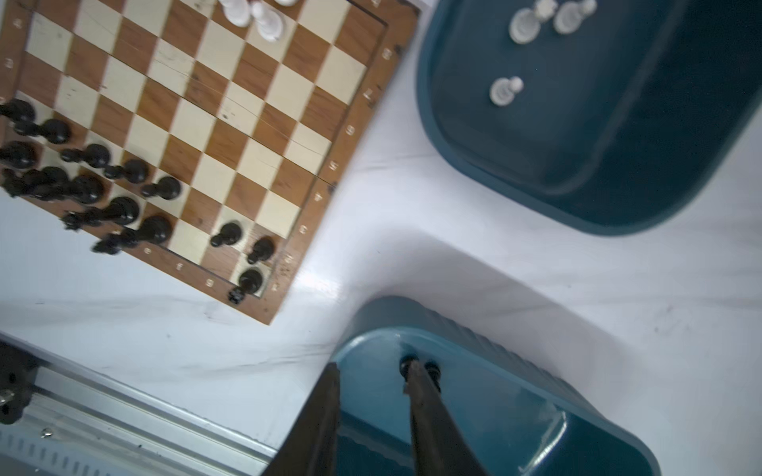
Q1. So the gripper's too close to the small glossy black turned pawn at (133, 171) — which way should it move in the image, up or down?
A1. down

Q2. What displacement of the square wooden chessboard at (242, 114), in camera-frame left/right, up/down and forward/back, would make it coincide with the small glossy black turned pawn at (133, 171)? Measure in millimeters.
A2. 76 millimetres left / 36 millimetres down / 1 millimetre forward

